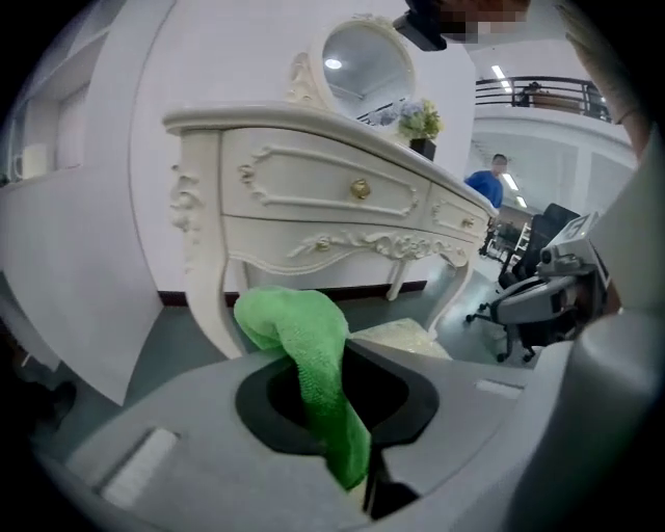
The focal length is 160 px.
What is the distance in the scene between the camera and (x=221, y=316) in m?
0.272

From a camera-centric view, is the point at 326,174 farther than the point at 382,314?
No

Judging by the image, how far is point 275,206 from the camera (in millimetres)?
204

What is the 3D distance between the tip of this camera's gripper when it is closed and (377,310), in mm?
992

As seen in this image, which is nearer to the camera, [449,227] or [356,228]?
[356,228]

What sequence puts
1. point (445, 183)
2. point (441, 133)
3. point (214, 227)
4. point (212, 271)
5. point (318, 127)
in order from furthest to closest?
1. point (441, 133)
2. point (445, 183)
3. point (212, 271)
4. point (214, 227)
5. point (318, 127)

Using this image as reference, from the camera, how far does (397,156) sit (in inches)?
9.39

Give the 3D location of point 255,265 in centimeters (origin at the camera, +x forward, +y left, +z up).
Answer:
(25.0, 13.3, -0.2)

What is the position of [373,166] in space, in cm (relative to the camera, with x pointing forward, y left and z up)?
(23.8, -6.9, 16.7)

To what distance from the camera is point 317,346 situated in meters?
0.075

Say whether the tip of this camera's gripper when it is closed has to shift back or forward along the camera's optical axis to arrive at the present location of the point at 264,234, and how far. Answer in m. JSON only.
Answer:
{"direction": "forward", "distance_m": 0.117}

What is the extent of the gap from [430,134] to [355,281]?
3.037ft

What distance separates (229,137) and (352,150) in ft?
0.579

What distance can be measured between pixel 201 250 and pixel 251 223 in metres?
0.102

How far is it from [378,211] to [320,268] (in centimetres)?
15.9

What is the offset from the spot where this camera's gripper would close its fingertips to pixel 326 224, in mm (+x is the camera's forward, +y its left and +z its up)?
(146, 19, 119)

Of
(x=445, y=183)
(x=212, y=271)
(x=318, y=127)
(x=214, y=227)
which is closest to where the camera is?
(x=318, y=127)

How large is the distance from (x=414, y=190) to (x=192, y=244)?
17.08 inches

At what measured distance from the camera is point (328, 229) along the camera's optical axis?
0.261 meters

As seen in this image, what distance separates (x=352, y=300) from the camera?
106.0 cm

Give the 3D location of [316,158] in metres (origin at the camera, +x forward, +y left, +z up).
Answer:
(0.191, 0.023, 0.146)

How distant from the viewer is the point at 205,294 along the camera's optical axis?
0.778ft

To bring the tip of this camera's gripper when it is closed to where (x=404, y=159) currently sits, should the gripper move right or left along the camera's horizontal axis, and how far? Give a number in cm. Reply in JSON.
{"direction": "right", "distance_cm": 12.6}

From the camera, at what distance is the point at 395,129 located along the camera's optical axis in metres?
0.568

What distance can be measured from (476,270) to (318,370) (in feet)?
8.348

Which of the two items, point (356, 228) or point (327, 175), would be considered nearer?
point (327, 175)

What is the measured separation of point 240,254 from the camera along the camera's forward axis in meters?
0.239
